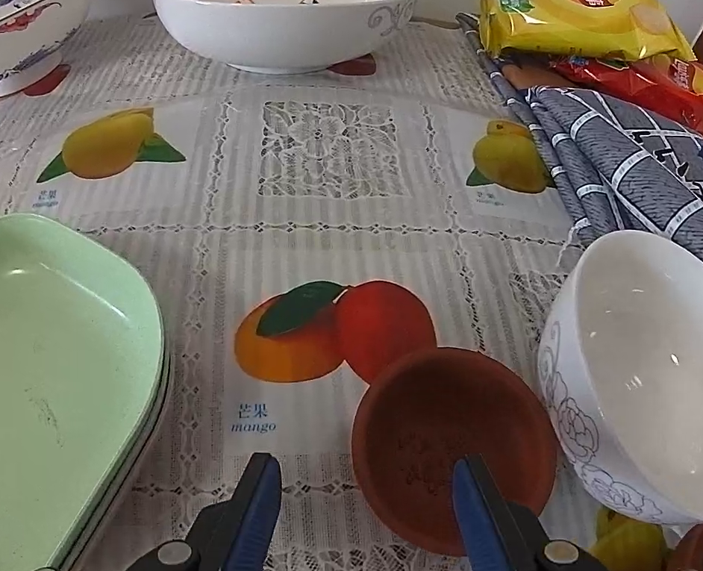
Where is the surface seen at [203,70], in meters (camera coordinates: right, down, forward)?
(-0.107, -0.159, 0.297)

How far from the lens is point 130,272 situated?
0.480 ft

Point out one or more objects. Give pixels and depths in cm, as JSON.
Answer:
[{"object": "plates", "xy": [2, 398], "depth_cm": 13.9}, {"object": "deep bowl", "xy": [659, 384], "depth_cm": 17.6}, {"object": "worktop", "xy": [345, 189], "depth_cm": 23.7}]

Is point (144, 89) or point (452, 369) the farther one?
point (144, 89)

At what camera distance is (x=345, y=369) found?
18.1 cm

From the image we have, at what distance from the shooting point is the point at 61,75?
29.1 cm

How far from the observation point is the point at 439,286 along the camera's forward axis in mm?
210

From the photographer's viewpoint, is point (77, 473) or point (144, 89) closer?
point (77, 473)

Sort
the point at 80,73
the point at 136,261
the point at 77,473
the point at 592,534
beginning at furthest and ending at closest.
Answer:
the point at 80,73
the point at 136,261
the point at 592,534
the point at 77,473

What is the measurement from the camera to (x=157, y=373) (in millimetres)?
124

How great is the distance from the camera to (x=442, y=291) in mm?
209

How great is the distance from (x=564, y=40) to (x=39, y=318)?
0.40 m

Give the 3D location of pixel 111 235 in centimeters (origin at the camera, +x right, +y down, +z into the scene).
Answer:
(-11.7, -2.8, 20.3)

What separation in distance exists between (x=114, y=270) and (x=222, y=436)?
0.07 m

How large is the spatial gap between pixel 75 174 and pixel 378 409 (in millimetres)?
211

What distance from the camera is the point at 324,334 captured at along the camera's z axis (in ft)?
0.62

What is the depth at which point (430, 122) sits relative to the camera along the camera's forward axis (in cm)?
27.7

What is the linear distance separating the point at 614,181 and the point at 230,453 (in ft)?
0.76
